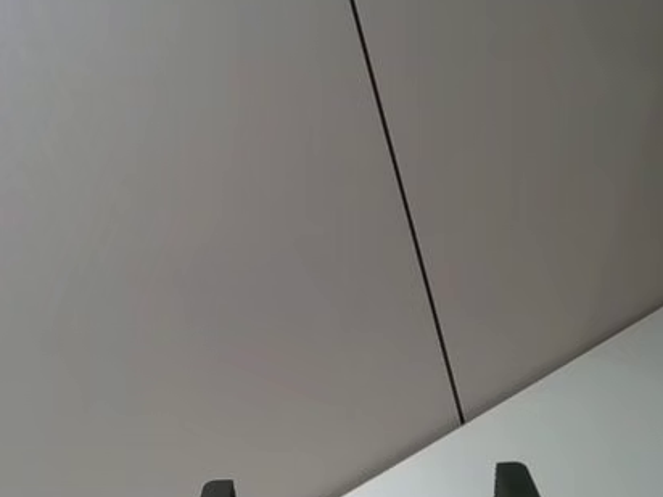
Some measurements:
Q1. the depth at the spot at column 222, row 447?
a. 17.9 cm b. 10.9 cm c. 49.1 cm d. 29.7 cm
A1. c

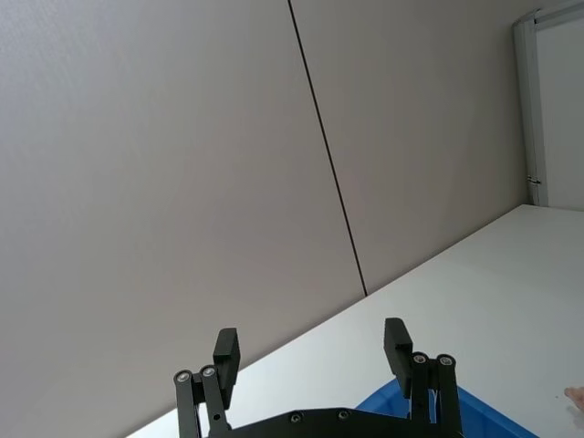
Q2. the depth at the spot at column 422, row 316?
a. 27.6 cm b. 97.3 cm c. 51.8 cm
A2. c

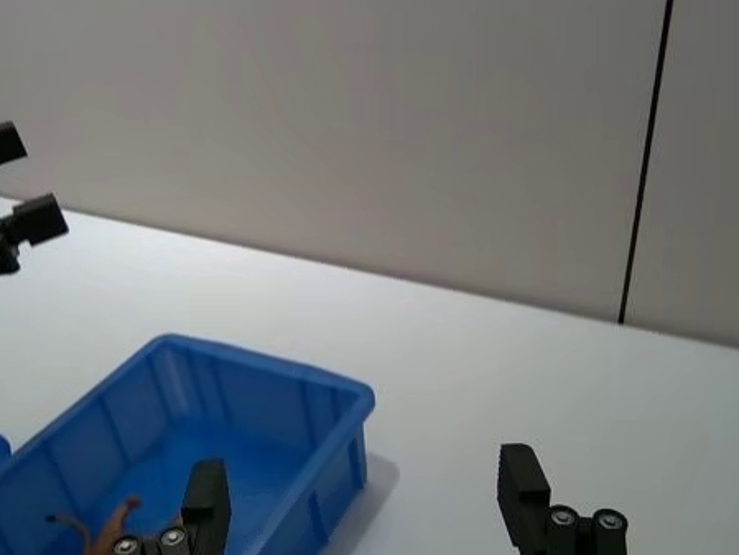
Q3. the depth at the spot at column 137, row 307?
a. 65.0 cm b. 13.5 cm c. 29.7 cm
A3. a

